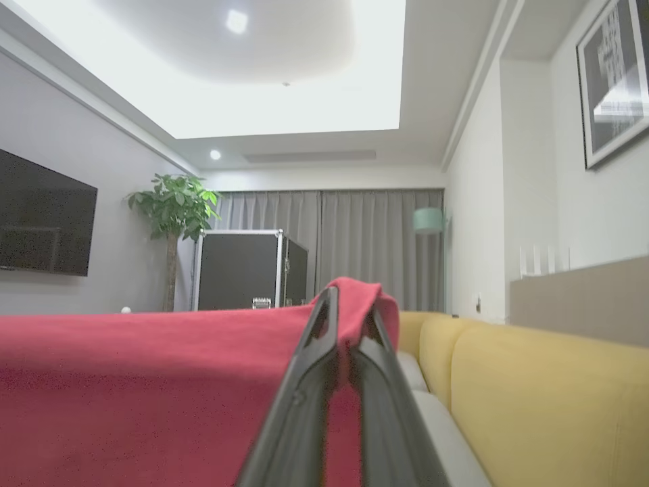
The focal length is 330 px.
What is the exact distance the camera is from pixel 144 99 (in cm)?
291.5

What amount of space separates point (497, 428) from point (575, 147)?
1405mm

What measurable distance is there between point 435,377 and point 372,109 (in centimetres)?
215.9

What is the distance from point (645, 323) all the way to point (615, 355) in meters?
0.33

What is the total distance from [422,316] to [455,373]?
1.38 metres

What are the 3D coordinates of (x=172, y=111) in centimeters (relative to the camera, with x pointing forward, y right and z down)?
(305.6, -132.7, -114.1)

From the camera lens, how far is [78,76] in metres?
2.55

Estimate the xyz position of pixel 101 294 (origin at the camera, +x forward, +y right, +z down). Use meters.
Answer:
(2.788, -1.841, 0.424)

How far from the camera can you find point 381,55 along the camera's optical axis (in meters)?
2.26

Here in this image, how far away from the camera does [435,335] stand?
1834 mm

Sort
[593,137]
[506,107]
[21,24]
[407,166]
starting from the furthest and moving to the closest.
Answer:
1. [407,166]
2. [21,24]
3. [506,107]
4. [593,137]

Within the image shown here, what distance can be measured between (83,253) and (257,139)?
181.2 centimetres

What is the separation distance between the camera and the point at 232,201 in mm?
4074

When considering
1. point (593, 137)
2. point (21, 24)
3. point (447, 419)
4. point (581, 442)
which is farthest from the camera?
point (21, 24)

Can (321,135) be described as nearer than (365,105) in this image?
No

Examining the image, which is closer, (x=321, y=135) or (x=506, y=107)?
(x=506, y=107)

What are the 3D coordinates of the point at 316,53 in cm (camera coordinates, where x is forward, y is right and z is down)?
(230.5, -5.4, -125.5)

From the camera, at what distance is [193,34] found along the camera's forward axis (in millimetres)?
2244

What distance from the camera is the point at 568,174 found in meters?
1.59

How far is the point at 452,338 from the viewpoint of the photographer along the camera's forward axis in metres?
1.51

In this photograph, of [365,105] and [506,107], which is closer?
[506,107]

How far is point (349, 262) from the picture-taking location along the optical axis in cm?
368.9

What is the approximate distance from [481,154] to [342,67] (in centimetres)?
112.7
